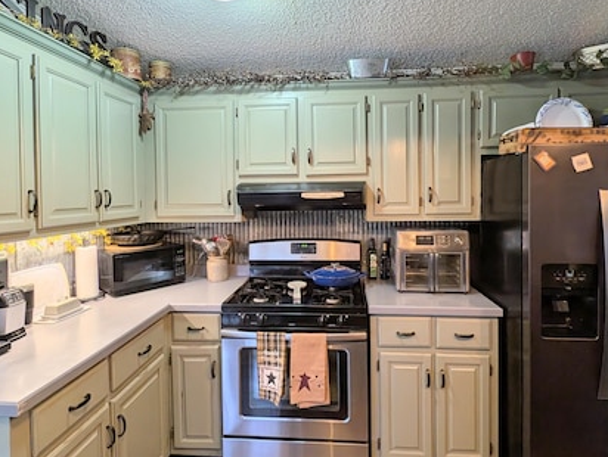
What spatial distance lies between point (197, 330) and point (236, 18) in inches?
64.9

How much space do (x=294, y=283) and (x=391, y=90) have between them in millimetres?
1350

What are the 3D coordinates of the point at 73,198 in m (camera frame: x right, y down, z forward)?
(-1.12, -0.16, 1.87)

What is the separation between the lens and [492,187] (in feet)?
6.94

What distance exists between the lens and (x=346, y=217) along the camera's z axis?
107 inches

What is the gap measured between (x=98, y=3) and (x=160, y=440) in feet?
7.10

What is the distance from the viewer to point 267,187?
2.40m

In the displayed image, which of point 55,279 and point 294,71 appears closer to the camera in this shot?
point 55,279

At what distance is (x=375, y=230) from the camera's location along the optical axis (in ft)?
8.88

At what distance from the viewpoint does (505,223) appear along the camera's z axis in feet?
6.39

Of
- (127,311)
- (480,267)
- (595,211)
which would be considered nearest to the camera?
(595,211)

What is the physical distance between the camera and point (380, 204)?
7.97 ft

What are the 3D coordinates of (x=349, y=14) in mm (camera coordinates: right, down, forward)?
(217, -1027, 1728)

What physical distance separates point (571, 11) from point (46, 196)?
2.57 metres

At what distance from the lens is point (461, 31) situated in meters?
1.90

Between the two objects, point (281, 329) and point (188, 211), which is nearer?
point (281, 329)

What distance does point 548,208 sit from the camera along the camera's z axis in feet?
5.40

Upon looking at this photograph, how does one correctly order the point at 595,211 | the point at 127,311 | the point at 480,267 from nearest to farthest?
the point at 595,211 → the point at 127,311 → the point at 480,267

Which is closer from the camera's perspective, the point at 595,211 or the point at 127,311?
the point at 595,211

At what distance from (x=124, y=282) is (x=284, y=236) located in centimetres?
105

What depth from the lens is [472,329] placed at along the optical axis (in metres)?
2.02

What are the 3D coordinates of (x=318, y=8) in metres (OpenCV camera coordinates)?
(0.07, -1.02, 1.68)

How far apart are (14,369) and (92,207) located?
2.91 ft
